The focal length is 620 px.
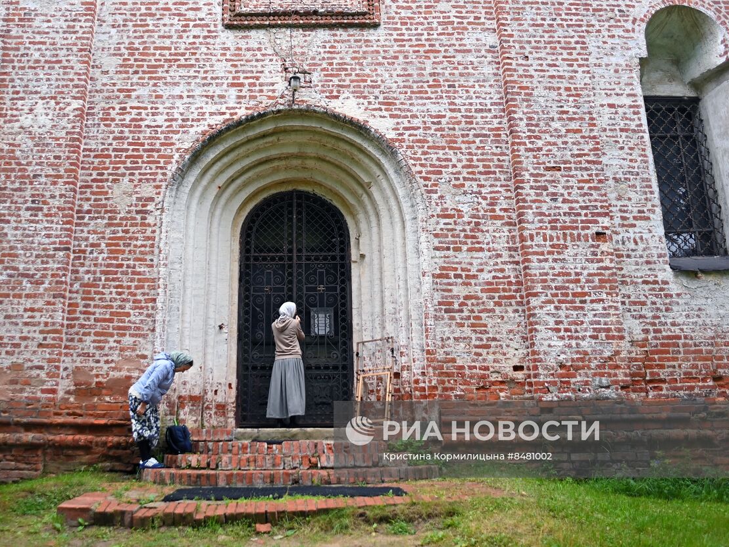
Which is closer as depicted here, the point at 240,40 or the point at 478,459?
the point at 478,459

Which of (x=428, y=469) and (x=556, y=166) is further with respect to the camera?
(x=556, y=166)

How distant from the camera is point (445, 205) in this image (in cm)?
719

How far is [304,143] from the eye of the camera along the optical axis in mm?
7730

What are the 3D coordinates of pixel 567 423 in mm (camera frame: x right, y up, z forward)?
(2078, -1541, 6507)

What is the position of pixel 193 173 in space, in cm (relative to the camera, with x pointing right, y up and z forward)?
(-201, 117, 722)

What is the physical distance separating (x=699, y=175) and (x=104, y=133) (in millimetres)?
7434

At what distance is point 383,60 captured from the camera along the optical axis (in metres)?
7.66

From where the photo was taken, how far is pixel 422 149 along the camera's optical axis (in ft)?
24.2

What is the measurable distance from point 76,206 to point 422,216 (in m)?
3.91

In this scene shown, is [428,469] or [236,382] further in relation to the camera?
[236,382]

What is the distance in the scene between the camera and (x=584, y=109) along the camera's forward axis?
24.8 feet

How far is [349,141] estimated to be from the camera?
297 inches

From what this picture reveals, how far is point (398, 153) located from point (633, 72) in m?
3.11

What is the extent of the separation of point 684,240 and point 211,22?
21.3 feet

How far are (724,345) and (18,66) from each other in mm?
8660

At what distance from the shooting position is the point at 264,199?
7930mm

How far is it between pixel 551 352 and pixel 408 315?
1.55 metres

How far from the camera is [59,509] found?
4.57 m

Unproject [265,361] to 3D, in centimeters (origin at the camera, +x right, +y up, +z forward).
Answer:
(-118, -104, 734)

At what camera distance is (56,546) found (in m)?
4.07
